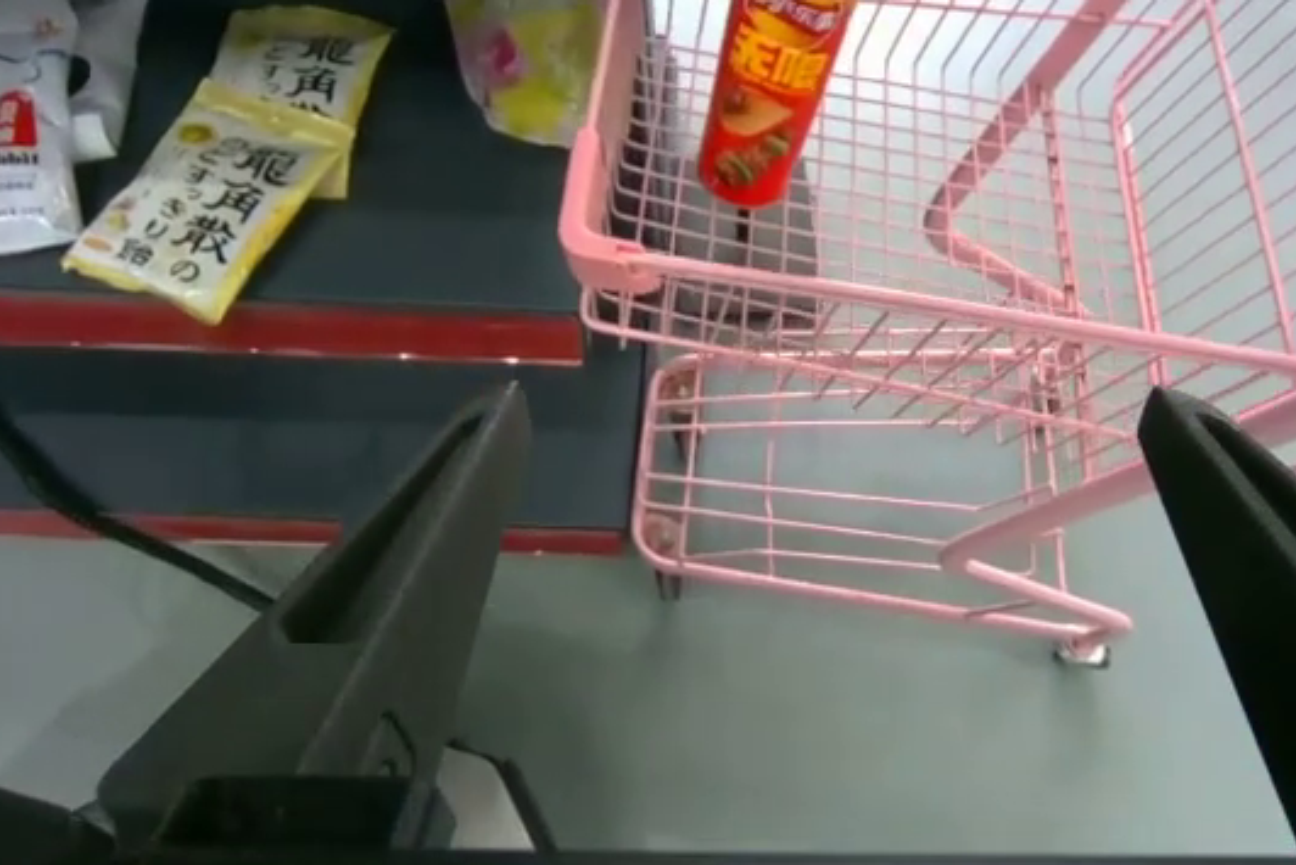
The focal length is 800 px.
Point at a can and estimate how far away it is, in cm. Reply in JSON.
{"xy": [768, 71], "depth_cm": 44.8}
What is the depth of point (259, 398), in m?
0.974
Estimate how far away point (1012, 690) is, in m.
1.091
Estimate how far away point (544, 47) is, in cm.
60.7
